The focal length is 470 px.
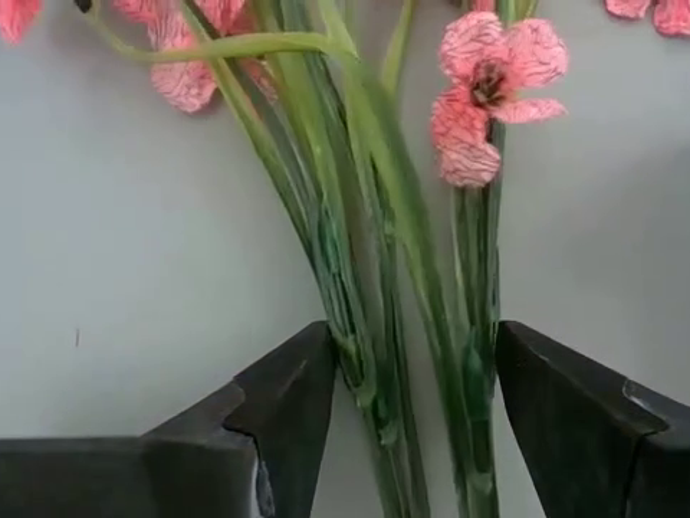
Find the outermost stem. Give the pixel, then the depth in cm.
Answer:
[345, 361], 10.8 cm

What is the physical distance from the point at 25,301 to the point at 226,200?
0.165ft

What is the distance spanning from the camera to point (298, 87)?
0.372 feet

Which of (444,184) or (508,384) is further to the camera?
(444,184)

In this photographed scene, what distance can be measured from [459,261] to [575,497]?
57 mm

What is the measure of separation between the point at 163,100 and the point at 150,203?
0.028 meters

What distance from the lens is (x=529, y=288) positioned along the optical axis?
0.385ft

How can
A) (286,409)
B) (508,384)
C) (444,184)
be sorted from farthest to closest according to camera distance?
(444,184) > (508,384) > (286,409)

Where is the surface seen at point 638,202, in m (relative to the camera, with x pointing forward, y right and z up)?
(0.125, 0.082, 0.016)

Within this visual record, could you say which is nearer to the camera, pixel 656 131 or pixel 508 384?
pixel 508 384

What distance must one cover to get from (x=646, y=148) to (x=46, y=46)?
0.163m

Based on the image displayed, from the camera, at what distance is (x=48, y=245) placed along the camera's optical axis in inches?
4.41

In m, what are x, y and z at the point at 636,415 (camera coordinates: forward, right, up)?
(0.060, 0.039, -0.021)

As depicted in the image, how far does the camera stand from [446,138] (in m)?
0.107

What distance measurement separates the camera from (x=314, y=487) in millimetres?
88

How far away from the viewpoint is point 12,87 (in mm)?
119

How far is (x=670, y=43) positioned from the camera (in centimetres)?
13.5

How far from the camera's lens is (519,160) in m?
0.124
